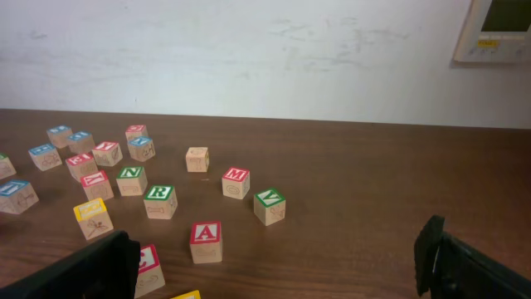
What depth would a depth sensor at the camera report for the block seen at 91,213 in cm?
Around 30.8 centimeters
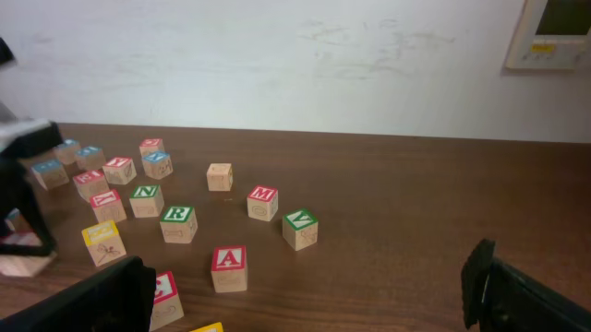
What depth would a depth sensor at the camera report for the block seen at 228,264 in cm?
Around 27.7 centimeters
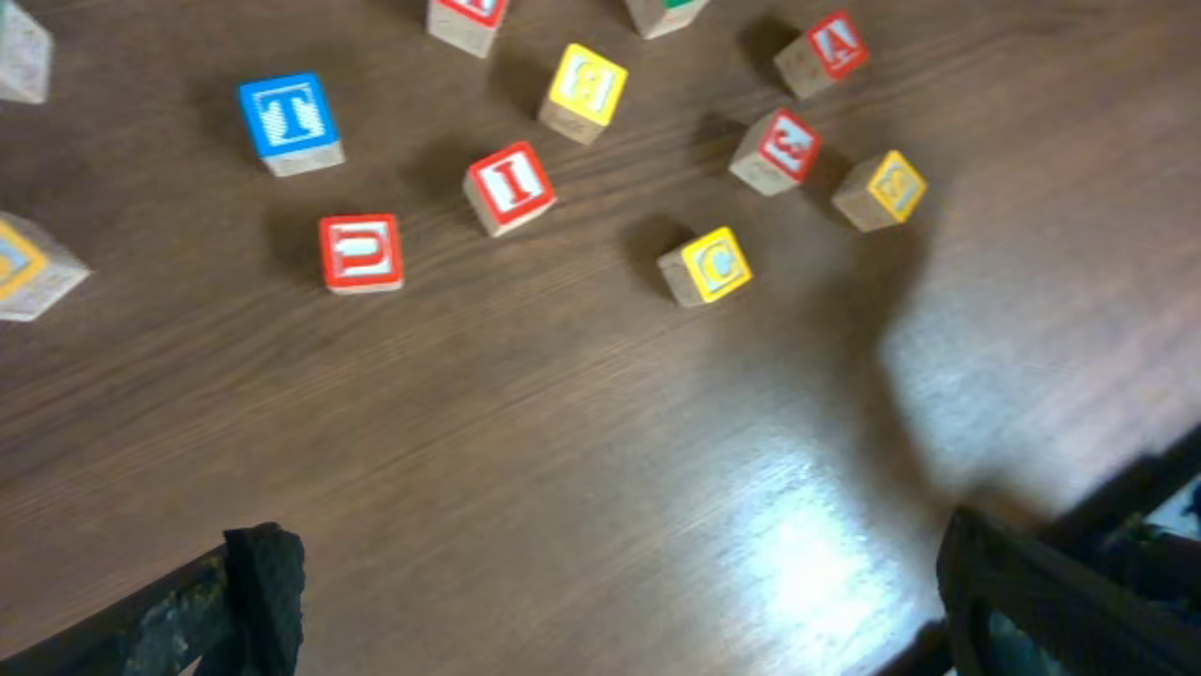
What depth would a depth sensor at the camera report for the block seen at 286,106 in cm?
Around 24.8 centimeters
